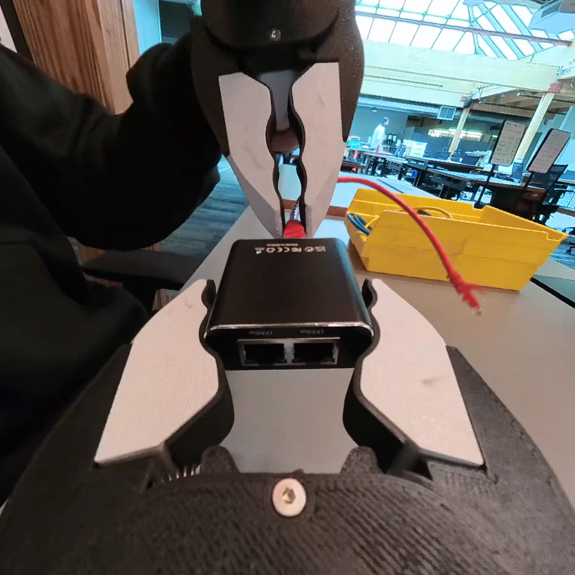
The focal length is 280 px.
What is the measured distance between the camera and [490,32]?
500.8cm

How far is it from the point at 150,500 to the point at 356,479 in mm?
37

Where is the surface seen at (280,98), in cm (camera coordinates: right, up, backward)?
(-0.5, 12.0, -18.6)

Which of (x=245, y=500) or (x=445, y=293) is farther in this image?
(x=445, y=293)

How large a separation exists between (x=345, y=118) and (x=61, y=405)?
0.270 metres

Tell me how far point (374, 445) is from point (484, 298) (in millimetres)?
461

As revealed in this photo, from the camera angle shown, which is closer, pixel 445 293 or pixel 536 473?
pixel 536 473

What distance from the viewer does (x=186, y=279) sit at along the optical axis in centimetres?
43.5

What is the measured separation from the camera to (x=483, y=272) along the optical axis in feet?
1.499

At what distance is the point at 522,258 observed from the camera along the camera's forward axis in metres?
0.438

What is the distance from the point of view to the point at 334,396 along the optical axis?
225 millimetres

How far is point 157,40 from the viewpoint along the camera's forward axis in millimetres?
4419

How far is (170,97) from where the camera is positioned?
240 millimetres

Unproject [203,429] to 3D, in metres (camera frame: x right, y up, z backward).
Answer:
(-0.020, -0.034, -0.066)

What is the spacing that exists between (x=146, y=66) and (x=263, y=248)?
0.220 metres

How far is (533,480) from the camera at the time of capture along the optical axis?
0.054m

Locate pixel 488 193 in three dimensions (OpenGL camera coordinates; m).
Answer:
(2.536, 1.169, -3.617)

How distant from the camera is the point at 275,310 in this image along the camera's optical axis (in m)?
0.090

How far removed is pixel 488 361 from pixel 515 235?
23.5cm

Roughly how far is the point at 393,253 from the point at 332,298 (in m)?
0.388
